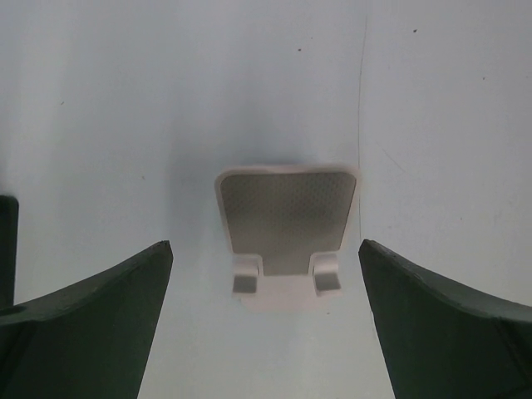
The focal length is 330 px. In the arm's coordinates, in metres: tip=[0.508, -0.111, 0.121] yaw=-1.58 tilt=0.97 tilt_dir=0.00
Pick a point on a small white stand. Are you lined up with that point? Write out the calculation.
Small white stand: at (287, 221)
Where the gripper would land if it went straight down: (265, 239)
Gap right in the image: about 0.010 m
Gap up in the image: about 0.009 m
Image right, in the arm's axes = (cos(yaw), sin(yaw)) = (cos(-1.58), sin(-1.58)) = (-0.009, -1.000)
Image up, in the arm's axes = (-sin(yaw), cos(yaw)) = (1.000, -0.009)
Move = gap right * image right + gap up * image up = 0.010 * (-0.009, -1.000) + 0.009 * (1.000, -0.009) = (0.009, -0.010) m
Target = tip + move = (0.508, -0.111) + (0.009, -0.010) = (0.517, -0.121) m
Length of the move = sqrt(0.009^2 + (-0.010)^2) = 0.013 m
Lined up (within 0.02 m)? 0.013 < 0.02, so yes
